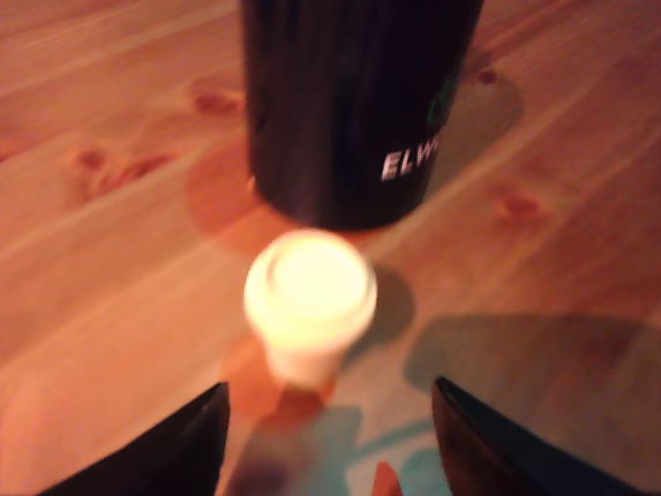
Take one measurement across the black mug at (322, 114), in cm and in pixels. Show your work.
Actual size: about 7.4 cm
Opposite edges: (247, 114), (448, 114)
Size in the image = 448 - 247 = 201 px
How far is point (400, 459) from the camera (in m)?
0.156
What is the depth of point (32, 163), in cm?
22.9
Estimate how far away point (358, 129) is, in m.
0.176
